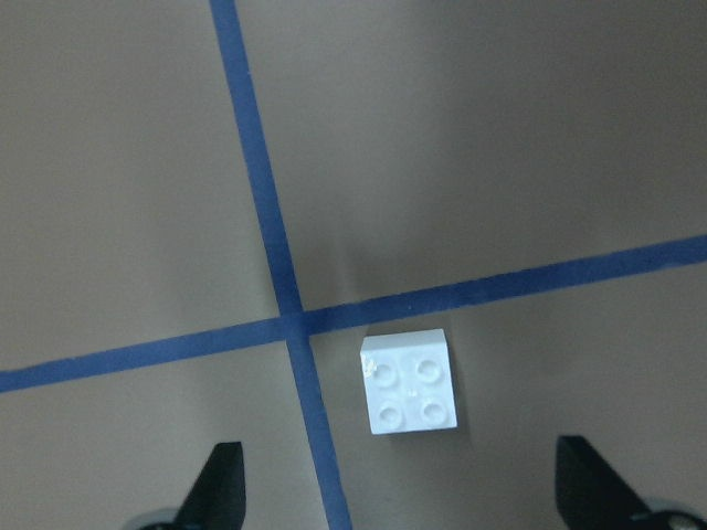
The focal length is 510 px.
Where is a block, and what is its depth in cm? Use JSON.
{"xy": [403, 364], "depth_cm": 17.8}
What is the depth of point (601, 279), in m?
0.187
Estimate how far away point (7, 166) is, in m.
0.207
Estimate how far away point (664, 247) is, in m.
0.183
